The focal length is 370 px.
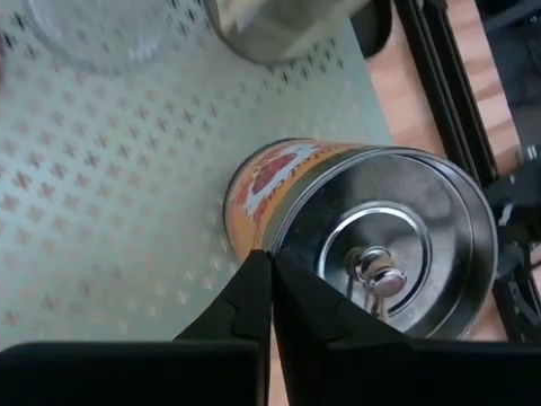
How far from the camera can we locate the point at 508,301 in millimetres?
580

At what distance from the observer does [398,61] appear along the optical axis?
1.740 ft

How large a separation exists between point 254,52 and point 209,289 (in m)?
0.14

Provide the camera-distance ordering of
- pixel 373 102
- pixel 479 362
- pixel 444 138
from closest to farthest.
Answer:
pixel 479 362 → pixel 373 102 → pixel 444 138

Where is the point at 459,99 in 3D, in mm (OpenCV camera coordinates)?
(280, -154, 568)

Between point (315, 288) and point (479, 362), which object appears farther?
point (315, 288)

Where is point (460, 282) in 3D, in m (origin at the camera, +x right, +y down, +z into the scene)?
(0.074, 0.031, 0.149)

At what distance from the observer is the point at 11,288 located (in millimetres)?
156

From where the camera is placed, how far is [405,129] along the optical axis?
52.5 centimetres

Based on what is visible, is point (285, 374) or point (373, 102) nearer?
point (285, 374)

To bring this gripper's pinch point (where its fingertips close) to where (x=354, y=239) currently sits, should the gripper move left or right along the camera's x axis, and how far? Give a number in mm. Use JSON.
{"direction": "right", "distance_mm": 29}

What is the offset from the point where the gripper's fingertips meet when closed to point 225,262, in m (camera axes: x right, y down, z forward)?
(-0.027, 0.015, 0.104)

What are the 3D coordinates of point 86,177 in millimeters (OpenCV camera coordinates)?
(-91, -13, 172)

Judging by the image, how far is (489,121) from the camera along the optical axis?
0.60 meters

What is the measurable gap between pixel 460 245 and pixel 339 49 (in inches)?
6.83

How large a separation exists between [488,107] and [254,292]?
656 millimetres

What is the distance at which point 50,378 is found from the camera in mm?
34

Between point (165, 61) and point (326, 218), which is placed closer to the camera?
point (326, 218)

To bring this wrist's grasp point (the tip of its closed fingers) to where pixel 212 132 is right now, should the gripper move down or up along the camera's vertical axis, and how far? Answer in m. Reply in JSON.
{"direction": "up", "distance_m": 0.060}

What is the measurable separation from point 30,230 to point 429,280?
175mm

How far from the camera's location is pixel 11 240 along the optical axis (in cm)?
15.7

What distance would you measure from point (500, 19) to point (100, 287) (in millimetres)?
1967

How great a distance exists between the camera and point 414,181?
0.13 meters

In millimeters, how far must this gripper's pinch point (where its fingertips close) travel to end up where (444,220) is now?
72

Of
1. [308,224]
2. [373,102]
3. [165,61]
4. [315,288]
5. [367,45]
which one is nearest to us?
[315,288]

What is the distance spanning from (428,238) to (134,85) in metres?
0.16

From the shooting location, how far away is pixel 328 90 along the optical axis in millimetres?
253
